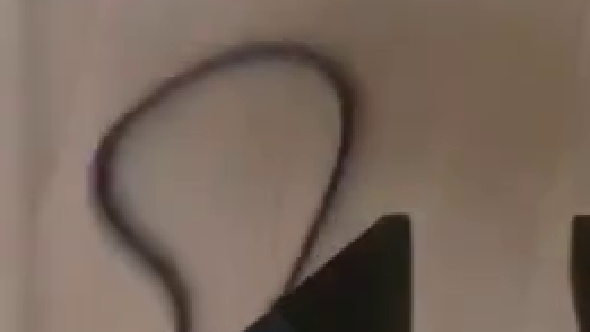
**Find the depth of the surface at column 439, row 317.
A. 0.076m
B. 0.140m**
B

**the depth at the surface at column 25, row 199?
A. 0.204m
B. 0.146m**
B

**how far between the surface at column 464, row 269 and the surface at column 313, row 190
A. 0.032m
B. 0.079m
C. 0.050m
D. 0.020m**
A

